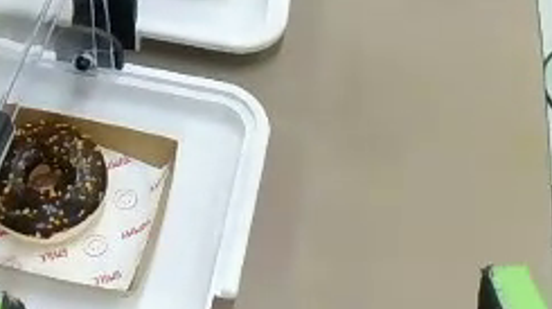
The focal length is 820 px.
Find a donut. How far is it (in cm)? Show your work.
Location: (48, 190)
Edges: (28, 238), (75, 128)
Span in the image = √((75 - 28)² + (238 - 128)²) = 120 px
Real span ≈ 9.0 cm
Depth = focal length · real span / span in the image = 820 · 9.0 / 120 = 61.5 cm
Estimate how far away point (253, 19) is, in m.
0.718
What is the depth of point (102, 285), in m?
0.562
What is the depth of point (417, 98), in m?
0.689
